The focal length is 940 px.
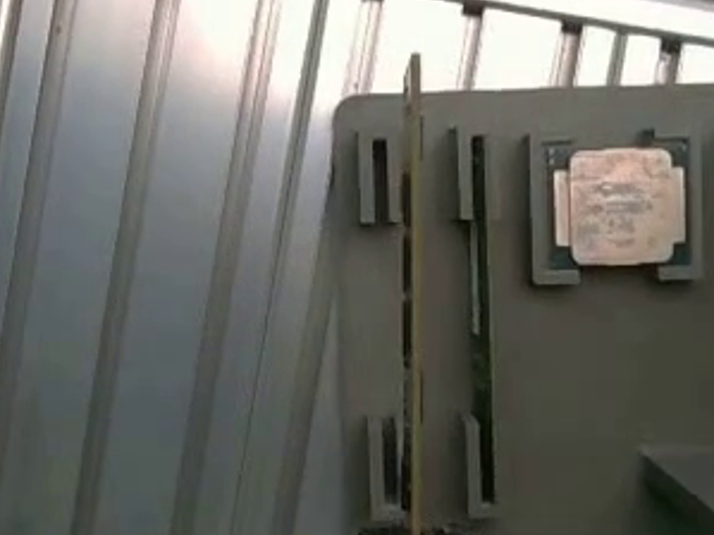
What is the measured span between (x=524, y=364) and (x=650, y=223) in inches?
2.83

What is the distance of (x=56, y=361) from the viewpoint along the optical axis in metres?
0.373

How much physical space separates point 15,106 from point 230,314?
0.118m

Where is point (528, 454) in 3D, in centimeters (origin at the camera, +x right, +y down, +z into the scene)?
(6.7, 7.3, 37.0)

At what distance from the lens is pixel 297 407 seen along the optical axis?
375 millimetres

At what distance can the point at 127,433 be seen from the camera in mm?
374

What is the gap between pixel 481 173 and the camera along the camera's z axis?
0.339m

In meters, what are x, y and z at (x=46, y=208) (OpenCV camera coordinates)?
(-0.123, -0.023, 0.370)

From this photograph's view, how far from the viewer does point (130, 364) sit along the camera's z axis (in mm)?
373

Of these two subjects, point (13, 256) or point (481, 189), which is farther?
point (13, 256)

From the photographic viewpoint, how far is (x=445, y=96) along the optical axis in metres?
0.363

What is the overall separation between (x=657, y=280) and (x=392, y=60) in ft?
0.440

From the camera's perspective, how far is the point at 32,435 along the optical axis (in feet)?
1.228

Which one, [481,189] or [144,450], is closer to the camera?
[481,189]

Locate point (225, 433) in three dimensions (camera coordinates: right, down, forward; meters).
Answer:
(-0.052, 0.066, 0.375)

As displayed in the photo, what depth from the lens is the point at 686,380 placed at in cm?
36.9

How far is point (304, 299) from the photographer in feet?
1.223

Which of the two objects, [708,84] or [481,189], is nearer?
[481,189]

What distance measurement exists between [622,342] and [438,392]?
0.243 ft

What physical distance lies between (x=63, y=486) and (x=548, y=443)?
0.631 feet

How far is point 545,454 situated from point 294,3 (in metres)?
0.202
